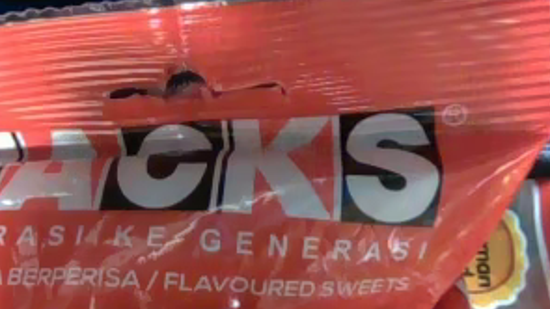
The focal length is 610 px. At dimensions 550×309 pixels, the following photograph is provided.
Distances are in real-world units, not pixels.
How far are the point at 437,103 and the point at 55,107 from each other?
0.195 feet

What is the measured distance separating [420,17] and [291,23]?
0.70 inches

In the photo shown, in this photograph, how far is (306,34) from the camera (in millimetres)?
88

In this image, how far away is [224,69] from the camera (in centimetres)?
9.1

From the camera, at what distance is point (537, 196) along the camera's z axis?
0.133 metres

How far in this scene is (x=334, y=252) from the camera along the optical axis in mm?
93

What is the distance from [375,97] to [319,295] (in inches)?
1.24

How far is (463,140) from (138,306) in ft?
0.185

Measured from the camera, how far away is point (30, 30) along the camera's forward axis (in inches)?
3.31

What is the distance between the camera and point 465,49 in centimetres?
8.9

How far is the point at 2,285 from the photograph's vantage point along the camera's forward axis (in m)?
0.091

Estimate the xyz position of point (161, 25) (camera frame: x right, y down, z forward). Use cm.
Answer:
(-1.6, -1.8, 8.5)

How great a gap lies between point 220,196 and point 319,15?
31 mm

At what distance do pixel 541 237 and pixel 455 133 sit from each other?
0.044 m

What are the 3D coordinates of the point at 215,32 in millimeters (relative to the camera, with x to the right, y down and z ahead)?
(-9, -18, 87)

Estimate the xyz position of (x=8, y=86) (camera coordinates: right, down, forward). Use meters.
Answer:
(-0.041, -0.010, 0.090)

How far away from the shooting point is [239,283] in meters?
0.091

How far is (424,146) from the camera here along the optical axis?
9.7 centimetres
